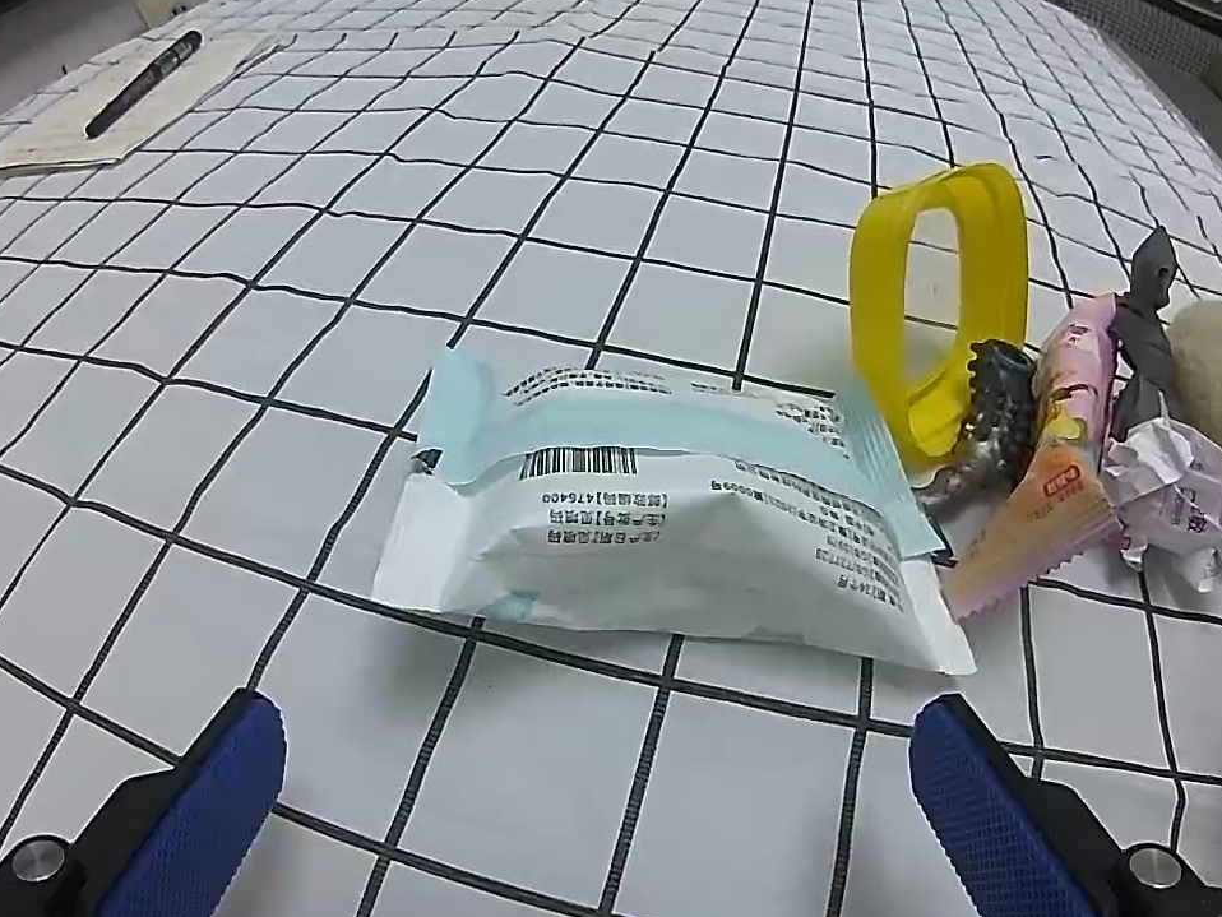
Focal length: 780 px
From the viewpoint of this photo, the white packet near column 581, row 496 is 12.8 cm away.
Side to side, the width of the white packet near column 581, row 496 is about 4.8 cm.
